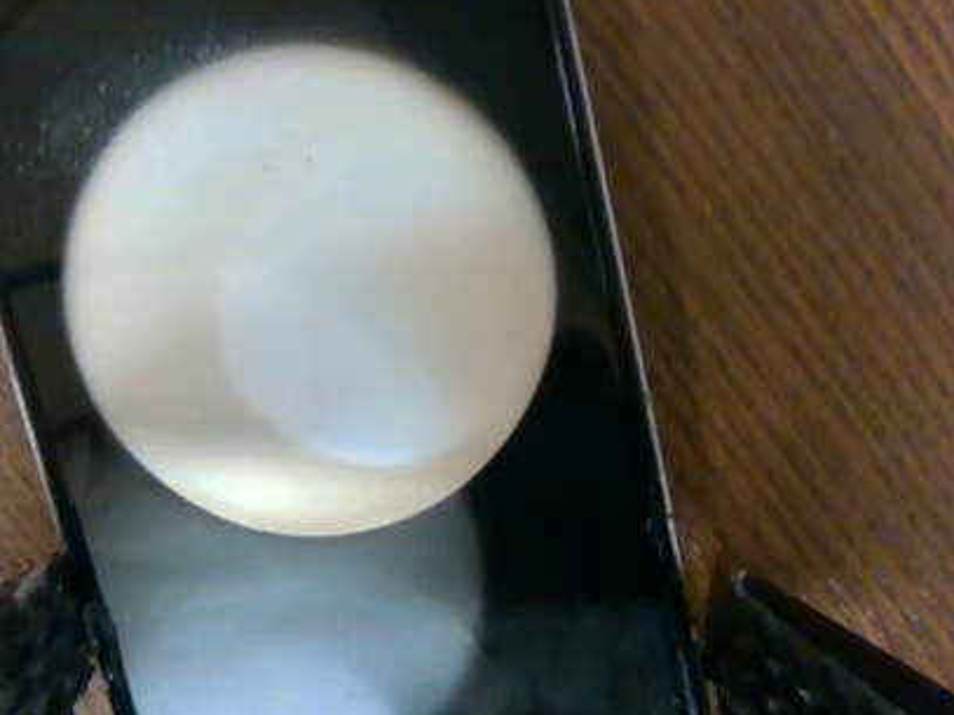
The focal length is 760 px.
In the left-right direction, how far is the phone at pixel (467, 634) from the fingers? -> Right 0.7 cm.
